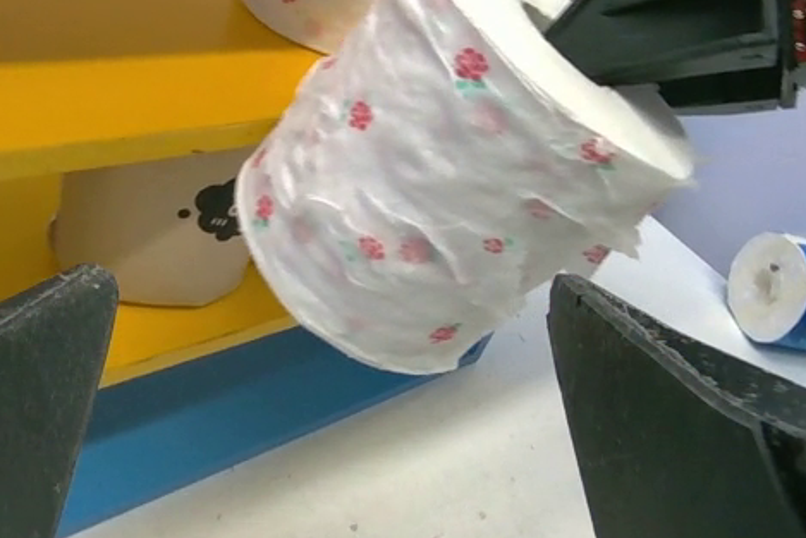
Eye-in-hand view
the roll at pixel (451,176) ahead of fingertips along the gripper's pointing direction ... 0.054 m
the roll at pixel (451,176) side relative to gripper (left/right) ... Right
